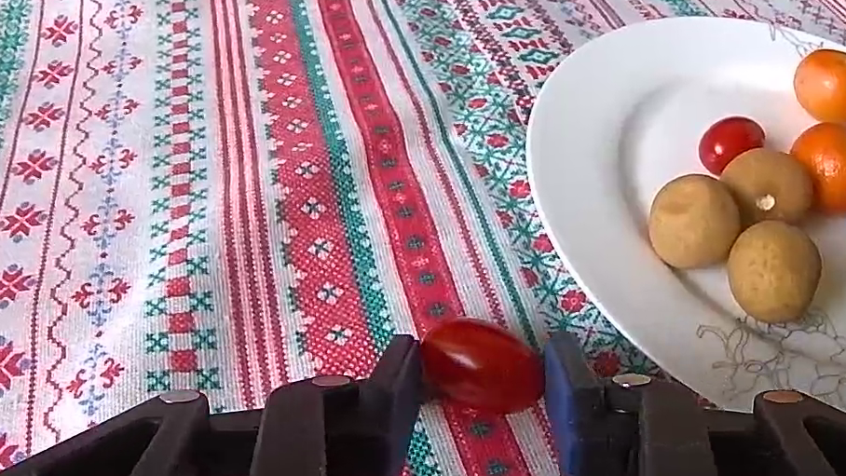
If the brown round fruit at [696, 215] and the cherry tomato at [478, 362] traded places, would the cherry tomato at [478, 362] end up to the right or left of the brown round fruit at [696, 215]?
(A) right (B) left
A
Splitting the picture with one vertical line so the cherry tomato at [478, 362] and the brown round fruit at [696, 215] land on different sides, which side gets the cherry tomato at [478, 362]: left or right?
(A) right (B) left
B
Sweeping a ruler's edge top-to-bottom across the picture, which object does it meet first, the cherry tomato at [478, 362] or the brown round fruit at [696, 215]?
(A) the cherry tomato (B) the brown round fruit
B
